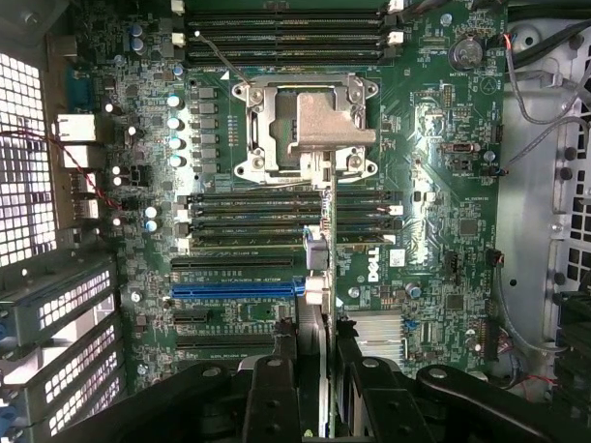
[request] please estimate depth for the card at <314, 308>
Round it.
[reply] Looks like 15 centimetres.
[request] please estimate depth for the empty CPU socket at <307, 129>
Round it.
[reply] Looks like 13 centimetres.
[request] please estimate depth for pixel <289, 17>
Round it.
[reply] Looks like 26 centimetres.
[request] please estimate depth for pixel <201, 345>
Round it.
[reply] Looks like 29 centimetres.
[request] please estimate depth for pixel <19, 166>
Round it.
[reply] Looks like 21 centimetres.
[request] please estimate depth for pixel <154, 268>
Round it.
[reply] Looks like 28 centimetres.
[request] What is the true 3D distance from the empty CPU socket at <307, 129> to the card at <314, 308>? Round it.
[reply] It's about 7 centimetres.
